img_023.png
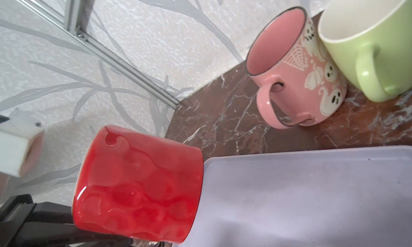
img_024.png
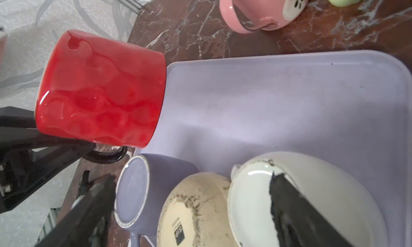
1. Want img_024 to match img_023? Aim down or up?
Up.
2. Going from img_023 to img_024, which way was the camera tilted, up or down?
Down.
